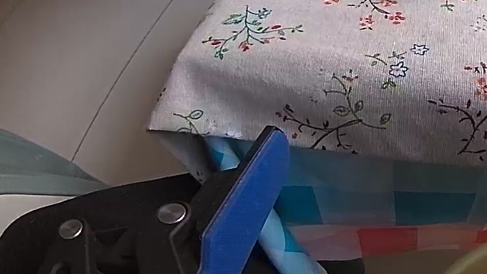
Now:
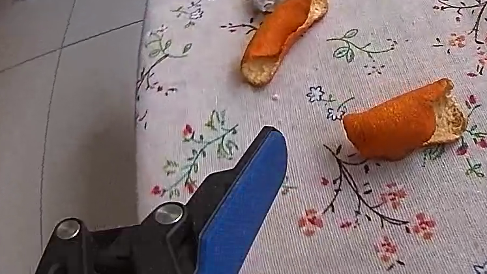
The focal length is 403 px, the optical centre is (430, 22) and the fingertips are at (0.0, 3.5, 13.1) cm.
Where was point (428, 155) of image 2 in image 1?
out of view
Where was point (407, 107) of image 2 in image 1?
out of view
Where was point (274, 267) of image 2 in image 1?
[295, 10]
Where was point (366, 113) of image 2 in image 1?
out of view
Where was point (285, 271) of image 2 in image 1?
[300, 13]
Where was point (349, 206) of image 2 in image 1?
out of view
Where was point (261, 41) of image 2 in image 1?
out of view
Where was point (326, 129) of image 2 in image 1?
out of view
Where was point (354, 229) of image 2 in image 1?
[354, 8]
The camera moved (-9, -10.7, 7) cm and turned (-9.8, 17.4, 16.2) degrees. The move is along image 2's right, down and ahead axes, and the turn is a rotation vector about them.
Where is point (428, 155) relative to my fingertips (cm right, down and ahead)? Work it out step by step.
In image 1: out of view, so can't triangulate
Estimated depth: about 16.9 cm
Right of the camera: about -0.1 cm
Down from the camera: about 5.8 cm
From the fingertips = (right, down, depth) - fingertips = (-0.1, 5.8, 16.9) - (0.0, 3.5, 13.1) = (-0.1, 2.3, 3.8) cm
Between the fingers? no
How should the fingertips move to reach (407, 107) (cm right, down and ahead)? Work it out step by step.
In image 1: out of view, so can't triangulate
Estimated depth: about 16.3 cm
Right of the camera = (x - centre x) * depth / focal length = (407 - 430) * 16.3 / 403 = -0.9 cm
Down from the camera = (y - centre y) * depth / focal length = (107 - 22) * 16.3 / 403 = 3.4 cm
From the fingertips = (right, down, depth) - fingertips = (-0.9, 3.4, 16.3) - (0.0, 3.5, 13.1) = (-0.9, -0.1, 3.2) cm
Between the fingers? no
